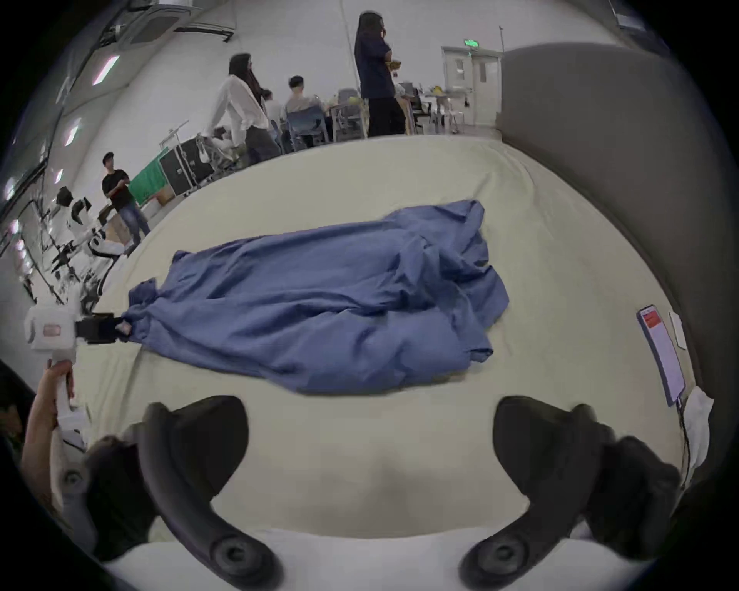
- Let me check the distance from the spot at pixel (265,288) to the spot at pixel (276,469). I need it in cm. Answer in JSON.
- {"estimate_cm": 22.7}
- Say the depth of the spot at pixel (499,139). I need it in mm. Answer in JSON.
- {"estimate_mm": 803}
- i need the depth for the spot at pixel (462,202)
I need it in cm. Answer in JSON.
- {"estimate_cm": 30.1}
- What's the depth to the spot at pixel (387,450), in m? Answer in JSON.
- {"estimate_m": 0.153}
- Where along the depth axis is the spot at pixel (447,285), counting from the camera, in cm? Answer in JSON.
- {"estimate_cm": 21.6}
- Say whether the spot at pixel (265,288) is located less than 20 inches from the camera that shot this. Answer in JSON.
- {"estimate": true}
